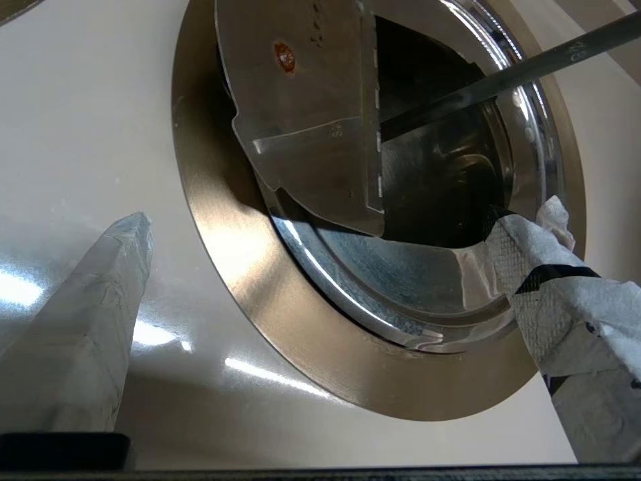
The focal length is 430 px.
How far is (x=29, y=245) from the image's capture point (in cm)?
14.2

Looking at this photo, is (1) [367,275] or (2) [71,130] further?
(1) [367,275]

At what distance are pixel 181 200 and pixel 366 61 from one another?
0.13 metres

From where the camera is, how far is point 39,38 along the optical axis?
6.09 inches

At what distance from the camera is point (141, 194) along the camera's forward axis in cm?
16.6

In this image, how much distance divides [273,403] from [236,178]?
98 millimetres

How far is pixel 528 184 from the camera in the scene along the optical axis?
0.30 metres

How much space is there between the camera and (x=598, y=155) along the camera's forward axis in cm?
36.5

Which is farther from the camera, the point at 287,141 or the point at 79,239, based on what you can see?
the point at 287,141

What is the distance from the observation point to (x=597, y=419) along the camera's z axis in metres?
0.08

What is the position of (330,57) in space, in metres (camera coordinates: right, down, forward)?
(0.005, -0.094, 0.220)

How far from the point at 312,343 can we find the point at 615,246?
284 millimetres

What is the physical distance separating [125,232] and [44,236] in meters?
0.06

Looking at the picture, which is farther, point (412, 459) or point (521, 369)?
point (521, 369)

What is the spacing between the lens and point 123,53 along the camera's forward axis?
17.1 cm

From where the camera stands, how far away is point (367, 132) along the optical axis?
229mm

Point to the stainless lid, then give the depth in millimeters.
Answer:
[390, 280], 217 millimeters

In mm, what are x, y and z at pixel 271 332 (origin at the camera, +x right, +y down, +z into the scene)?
(-21, 39, 184)

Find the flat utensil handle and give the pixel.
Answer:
[524,67]

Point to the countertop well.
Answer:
(232, 268)
